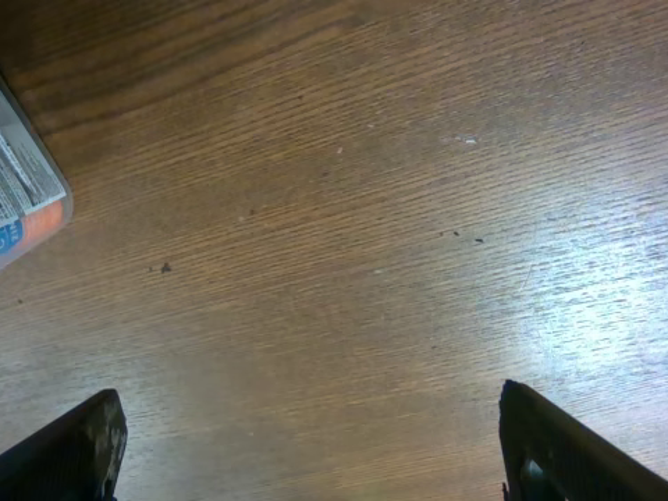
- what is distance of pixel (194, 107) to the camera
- About 19 cm.
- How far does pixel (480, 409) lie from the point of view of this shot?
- About 25 cm.
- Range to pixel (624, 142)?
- About 20 cm.
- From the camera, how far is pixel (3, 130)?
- About 17 cm.
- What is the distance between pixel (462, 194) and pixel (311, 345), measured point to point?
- About 11 cm.
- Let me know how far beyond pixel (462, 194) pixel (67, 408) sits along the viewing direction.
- About 5 cm.
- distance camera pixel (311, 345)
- About 24 cm.
